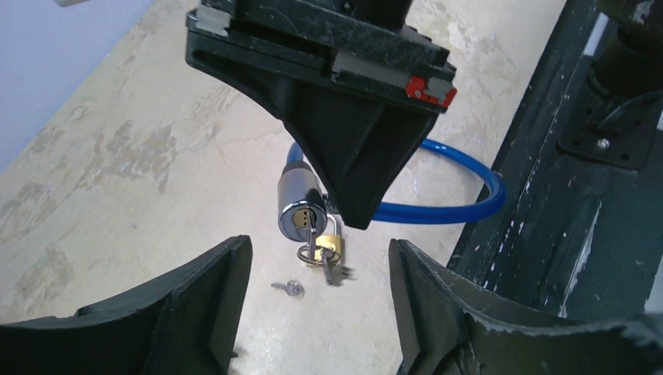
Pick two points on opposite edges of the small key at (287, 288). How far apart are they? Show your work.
True size: about 2.9 cm
Opposite edges: (275, 288), (302, 288)
Apparent size = 302 - 275 = 27 px
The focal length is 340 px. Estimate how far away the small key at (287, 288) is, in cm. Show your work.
Depth = focal length * true size / apparent size = 340 * 2.9 / 27 = 36.5 cm
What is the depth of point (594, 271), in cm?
28.1
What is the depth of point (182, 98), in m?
0.521
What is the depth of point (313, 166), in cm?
16.3
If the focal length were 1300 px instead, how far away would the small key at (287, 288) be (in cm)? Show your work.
Depth = focal length * true size / apparent size = 1300 * 2.9 / 27 = 139.6 cm
